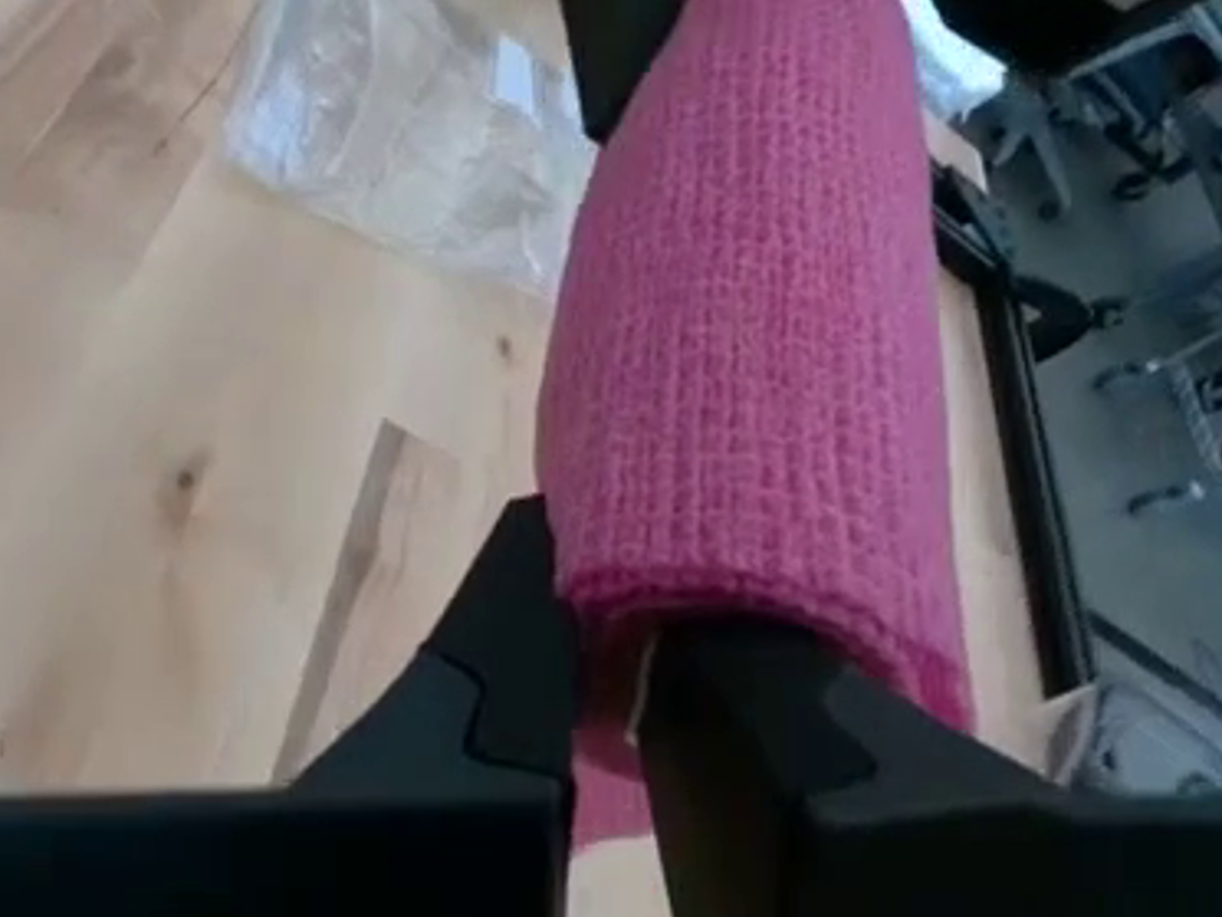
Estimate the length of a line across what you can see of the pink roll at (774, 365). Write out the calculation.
Physical span ≈ 3.8 cm
Edges: (546, 383), (939, 353)
Apparent span = √((939 - 546)² + (383 - 353)²) = 394 px
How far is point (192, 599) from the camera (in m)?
0.281
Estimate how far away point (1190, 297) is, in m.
3.018
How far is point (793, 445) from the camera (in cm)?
8.7
